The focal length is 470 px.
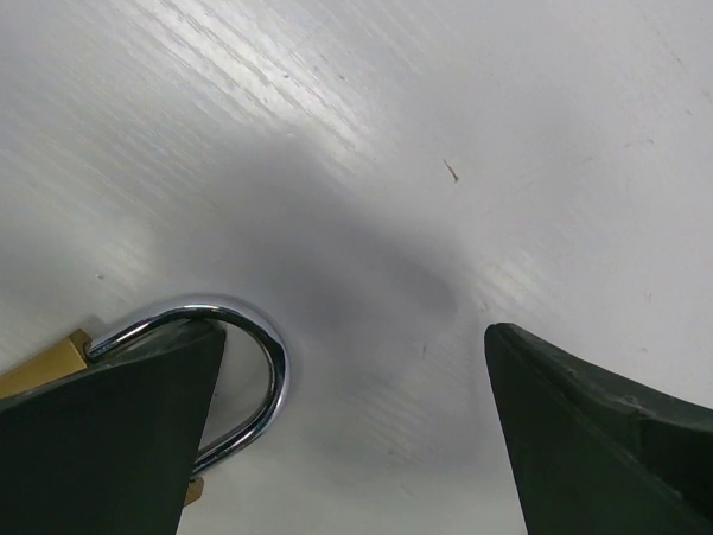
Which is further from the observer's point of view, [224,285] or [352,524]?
[352,524]

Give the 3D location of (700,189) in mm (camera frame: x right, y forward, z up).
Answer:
(128, 171, 29)

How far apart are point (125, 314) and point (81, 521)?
80 millimetres

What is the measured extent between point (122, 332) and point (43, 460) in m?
0.085

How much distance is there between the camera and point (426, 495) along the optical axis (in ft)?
0.593

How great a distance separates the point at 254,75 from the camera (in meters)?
0.136

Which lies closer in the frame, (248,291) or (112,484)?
(112,484)

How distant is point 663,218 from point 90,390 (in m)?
0.189

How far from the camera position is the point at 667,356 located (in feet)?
0.610

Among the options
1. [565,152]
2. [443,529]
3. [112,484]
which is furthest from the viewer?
[443,529]

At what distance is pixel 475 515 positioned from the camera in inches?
7.37

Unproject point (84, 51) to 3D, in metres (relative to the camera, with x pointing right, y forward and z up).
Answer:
(-0.075, 0.128, 0.059)

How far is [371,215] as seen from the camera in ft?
0.498

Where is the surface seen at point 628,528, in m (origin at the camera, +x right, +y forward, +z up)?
(0.044, 0.074, -0.042)

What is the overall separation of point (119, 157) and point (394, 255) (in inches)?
3.50

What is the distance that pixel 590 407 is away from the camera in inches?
3.33

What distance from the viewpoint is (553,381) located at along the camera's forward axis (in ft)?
0.327

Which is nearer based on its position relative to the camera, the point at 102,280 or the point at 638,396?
the point at 638,396

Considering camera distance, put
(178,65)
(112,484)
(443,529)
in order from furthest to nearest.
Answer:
(443,529)
(178,65)
(112,484)

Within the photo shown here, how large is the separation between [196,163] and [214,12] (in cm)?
4.2

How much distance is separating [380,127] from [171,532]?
0.125 meters

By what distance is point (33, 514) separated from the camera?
65 millimetres

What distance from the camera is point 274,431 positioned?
0.536ft
